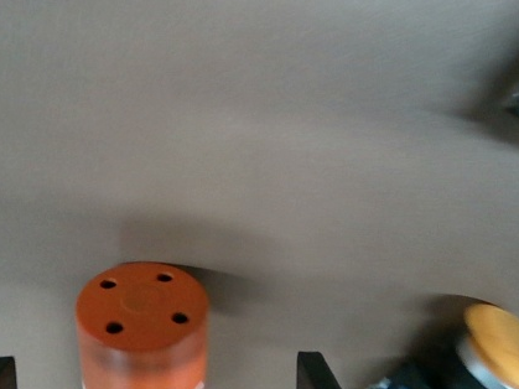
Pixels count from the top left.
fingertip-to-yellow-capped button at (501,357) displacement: right by 5 in, then up by 0 in, then forward by 0 in
